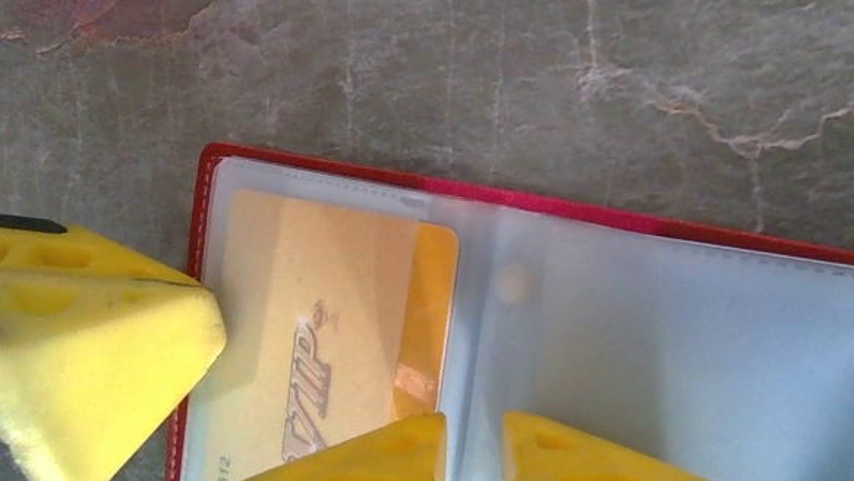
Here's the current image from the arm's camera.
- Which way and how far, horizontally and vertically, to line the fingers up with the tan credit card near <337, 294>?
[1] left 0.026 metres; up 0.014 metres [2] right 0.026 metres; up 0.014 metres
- [1] left 0.026 metres; up 0.014 metres
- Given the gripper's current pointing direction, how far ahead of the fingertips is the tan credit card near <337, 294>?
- 0.021 metres
